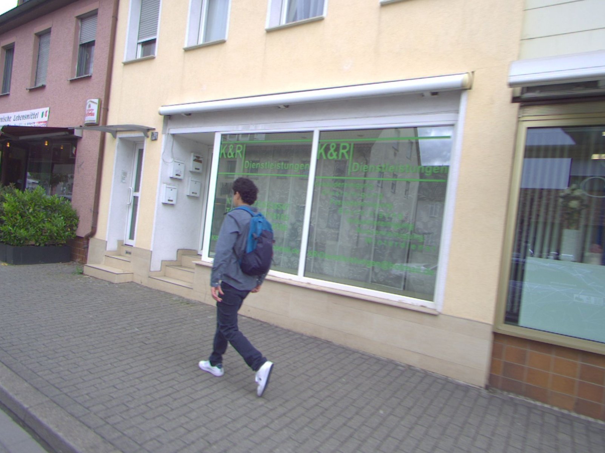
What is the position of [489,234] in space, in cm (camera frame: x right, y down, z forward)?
(186, 8, 361)

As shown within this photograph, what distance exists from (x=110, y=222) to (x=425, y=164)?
5.87m

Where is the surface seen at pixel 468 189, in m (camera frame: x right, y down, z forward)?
(1.71, -0.36, 3.76)

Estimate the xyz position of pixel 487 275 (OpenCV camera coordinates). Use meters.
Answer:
(1.83, 0.46, 3.58)

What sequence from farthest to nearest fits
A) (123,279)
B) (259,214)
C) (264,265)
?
(123,279) > (259,214) > (264,265)

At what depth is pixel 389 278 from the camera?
5039mm

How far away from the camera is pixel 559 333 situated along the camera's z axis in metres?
3.30

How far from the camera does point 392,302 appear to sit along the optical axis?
4187mm

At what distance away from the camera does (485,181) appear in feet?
12.1

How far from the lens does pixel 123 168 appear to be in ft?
24.4

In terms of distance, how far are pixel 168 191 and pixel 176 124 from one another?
112cm

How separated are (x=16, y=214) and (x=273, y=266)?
6736 millimetres

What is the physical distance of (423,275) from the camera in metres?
4.54

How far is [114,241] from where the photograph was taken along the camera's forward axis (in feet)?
24.3

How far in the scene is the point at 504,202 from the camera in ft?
11.7

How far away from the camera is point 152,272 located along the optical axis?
6.55 meters

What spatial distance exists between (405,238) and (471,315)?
42.2 inches

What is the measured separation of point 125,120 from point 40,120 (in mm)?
3655

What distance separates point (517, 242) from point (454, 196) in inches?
29.4

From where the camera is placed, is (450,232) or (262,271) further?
(450,232)

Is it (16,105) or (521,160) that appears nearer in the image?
(521,160)

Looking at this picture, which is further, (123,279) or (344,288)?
(123,279)

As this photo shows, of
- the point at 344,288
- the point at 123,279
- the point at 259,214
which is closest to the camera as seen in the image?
the point at 259,214
